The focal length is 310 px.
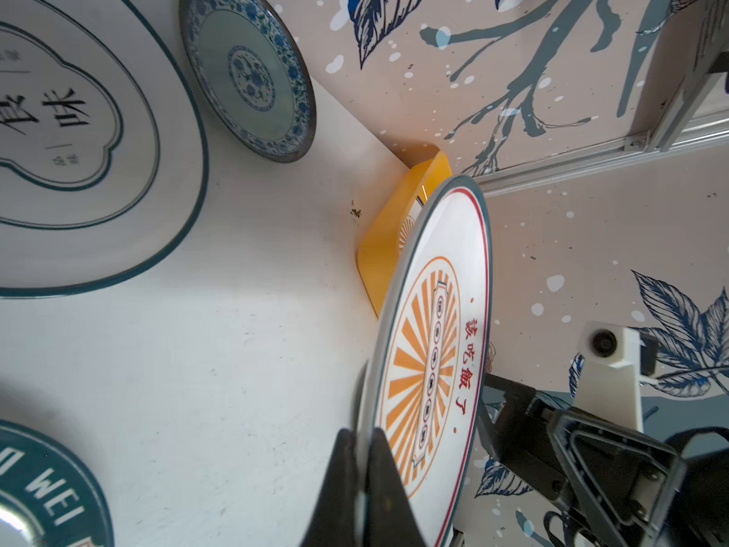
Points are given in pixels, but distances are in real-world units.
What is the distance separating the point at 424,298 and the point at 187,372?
7.02 inches

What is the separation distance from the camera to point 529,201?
0.680 meters

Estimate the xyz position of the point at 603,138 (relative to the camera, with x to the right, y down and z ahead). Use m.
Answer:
(0.451, -0.238, 0.583)

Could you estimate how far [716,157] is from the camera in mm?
529

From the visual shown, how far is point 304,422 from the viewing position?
30.9cm

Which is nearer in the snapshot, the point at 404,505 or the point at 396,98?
the point at 404,505

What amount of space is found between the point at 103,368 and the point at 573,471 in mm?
279

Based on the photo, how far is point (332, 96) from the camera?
0.412 metres

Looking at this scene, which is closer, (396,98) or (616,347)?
(616,347)

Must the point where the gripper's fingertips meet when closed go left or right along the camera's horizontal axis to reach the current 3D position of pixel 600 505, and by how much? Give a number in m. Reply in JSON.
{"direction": "right", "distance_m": 0.139}

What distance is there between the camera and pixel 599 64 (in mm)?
417

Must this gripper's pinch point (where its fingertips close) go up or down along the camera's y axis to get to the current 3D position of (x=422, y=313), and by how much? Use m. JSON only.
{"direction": "up", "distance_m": 0.031}

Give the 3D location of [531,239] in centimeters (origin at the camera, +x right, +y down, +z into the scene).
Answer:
(36.1, -6.9, 66.9)

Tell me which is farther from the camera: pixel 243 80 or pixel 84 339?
pixel 243 80

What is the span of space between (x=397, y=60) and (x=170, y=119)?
11.74 inches

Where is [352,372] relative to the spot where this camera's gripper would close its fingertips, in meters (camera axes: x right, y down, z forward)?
(-0.013, 0.067, 0.292)

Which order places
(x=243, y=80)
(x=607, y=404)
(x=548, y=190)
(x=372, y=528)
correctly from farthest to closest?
(x=548, y=190) → (x=243, y=80) → (x=607, y=404) → (x=372, y=528)

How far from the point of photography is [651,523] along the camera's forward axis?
0.182 m

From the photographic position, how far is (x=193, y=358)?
22.0 centimetres

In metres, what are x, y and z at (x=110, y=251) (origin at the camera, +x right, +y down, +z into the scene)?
(-0.148, -0.012, 0.175)

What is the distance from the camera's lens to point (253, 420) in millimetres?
259

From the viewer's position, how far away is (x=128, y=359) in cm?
18.6

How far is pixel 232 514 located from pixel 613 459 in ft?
0.877

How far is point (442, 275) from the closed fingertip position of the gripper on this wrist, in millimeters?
91

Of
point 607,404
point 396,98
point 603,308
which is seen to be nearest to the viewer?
point 607,404

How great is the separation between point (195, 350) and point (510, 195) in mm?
696

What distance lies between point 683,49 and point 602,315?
0.395 m
